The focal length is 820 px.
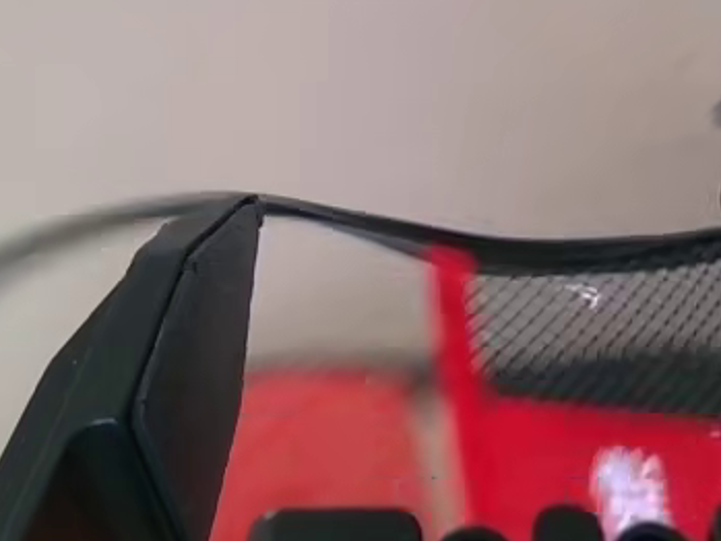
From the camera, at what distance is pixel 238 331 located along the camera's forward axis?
4.51 inches

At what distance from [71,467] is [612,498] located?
198 millimetres

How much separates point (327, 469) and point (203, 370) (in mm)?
170

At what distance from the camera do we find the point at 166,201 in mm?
377

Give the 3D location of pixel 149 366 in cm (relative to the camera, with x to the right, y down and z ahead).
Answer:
(-2.1, 0.9, 8.6)

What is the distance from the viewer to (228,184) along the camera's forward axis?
38.4 cm

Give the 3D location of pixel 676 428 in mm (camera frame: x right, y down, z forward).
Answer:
(101, 50, 258)

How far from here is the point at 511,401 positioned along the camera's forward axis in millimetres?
275

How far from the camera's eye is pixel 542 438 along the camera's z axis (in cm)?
26.1

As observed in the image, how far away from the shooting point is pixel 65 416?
80mm

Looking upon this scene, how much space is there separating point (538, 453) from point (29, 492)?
0.671 ft

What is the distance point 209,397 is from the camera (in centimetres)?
10.2

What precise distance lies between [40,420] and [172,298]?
0.019 m

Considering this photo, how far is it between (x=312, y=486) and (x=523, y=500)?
64 mm

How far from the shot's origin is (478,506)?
24.4 cm

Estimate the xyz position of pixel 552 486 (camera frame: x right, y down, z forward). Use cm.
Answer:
(5.8, 6.4, 24.7)

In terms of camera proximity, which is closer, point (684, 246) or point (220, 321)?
point (220, 321)

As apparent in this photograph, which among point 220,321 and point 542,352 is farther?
point 542,352

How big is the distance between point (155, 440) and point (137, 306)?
0.053 ft

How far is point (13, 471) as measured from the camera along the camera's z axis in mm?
77
